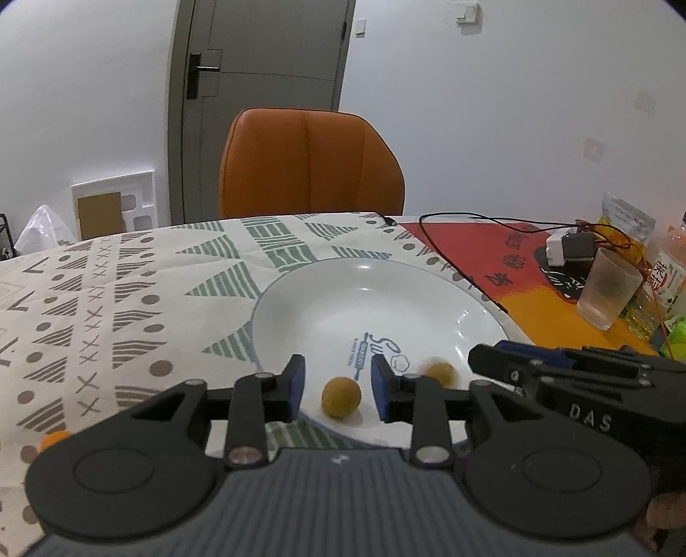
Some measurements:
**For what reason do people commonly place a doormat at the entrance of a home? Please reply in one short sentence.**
A doormat allows people to wipe dirt and moisture from their shoes before entering.

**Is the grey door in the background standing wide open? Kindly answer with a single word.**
No

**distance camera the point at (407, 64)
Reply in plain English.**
1.035 metres, roughly.

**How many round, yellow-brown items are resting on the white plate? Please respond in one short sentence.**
There are two round, yellow-brown items on the white plate.

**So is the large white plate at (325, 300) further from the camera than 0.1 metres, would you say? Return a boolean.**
true

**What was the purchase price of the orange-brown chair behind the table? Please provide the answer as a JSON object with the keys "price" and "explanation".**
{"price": null, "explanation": "The purchase price of the chair cannot be determined from the photo."}

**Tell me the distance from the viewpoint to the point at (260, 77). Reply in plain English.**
1.282 metres from the camera.

